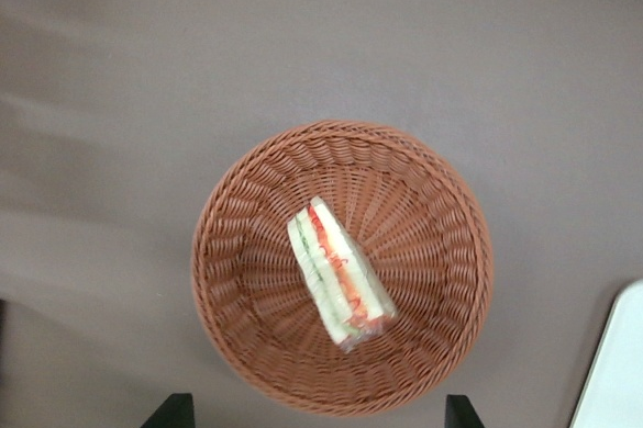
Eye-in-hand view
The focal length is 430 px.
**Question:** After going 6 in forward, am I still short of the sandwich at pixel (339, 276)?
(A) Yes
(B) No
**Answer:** (A)

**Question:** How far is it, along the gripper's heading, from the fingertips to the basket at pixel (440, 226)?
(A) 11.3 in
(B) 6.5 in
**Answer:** (A)

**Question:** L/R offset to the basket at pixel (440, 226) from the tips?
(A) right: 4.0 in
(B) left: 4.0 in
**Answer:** (A)

